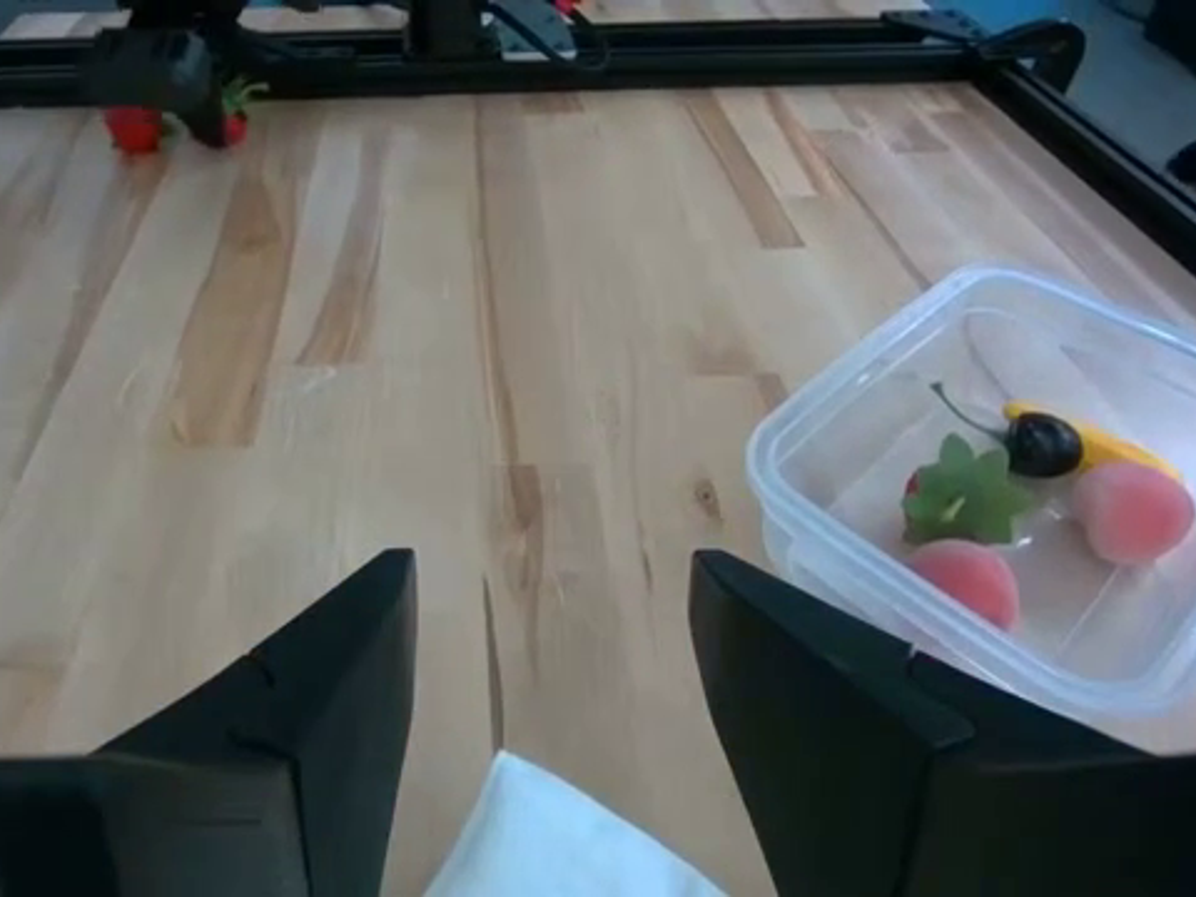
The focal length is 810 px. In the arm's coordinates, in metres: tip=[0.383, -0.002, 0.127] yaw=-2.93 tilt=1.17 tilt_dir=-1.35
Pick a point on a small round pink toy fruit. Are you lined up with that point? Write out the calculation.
Small round pink toy fruit: at (958, 564)
Spot straight below the gripper: (550, 858)
Error right in the image ≈ 0.128 m
Error up in the image ≈ 0.087 m
Image right, in the arm's axes = (cos(yaw), sin(yaw)) = (cos(-2.93), sin(-2.93)) = (-0.978, -0.210)
Image up, in the arm's axes = (-sin(yaw), cos(yaw)) = (0.210, -0.978)
Move = error right × image right + error up × image up = 0.128 × (-0.978, -0.210) + 0.087 × (0.210, -0.978) = (-0.107, -0.112) m
New position = tip + move = (0.383, -0.002) + (-0.107, -0.112) = (0.276, -0.114) m
Length of the move = √((-0.107)² + (-0.112)²) = 0.155 m
Lined up (within 0.02 m)? 0.155 ≥ 0.02, so no
